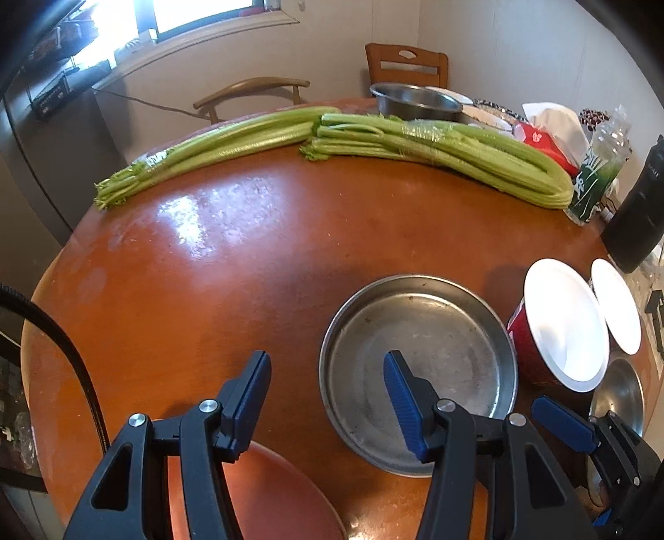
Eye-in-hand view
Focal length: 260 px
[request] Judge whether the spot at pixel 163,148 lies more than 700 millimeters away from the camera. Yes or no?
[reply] No.
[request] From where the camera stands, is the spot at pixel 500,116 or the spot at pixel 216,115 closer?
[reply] The spot at pixel 500,116.
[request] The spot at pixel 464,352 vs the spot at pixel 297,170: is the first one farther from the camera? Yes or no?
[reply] No.
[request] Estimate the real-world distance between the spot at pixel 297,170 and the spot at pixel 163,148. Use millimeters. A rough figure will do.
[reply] 338 millimeters.
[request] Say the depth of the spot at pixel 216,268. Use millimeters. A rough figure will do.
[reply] 214 millimeters.
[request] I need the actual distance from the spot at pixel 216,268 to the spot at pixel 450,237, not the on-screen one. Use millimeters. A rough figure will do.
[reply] 225 millimeters.
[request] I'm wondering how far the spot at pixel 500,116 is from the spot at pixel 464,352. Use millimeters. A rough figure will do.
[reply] 558 millimeters.
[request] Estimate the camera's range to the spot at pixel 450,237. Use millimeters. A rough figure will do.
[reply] 229 millimeters.
